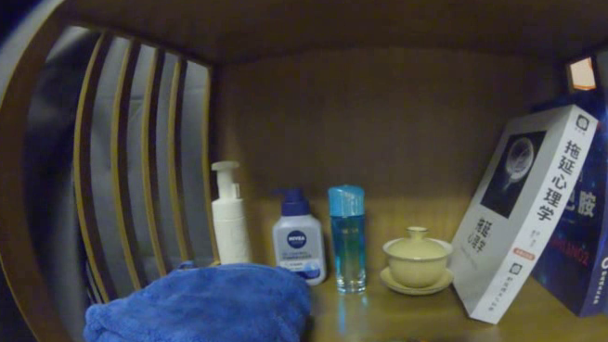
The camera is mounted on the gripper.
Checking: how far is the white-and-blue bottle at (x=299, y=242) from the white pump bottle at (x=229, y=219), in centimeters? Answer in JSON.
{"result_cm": 9.7}
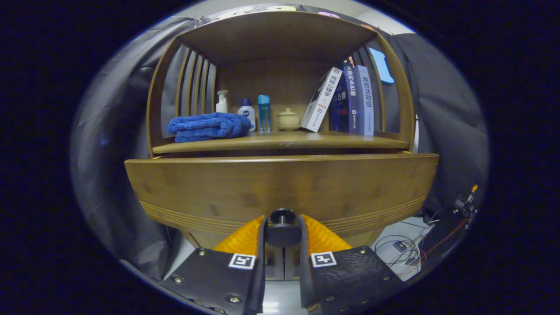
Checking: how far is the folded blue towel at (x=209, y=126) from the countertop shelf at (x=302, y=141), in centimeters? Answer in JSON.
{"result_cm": 18.2}
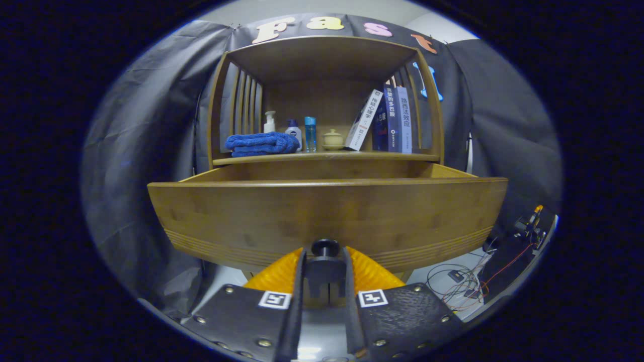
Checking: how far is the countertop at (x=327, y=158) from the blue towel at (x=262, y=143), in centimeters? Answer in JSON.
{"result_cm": 16.7}
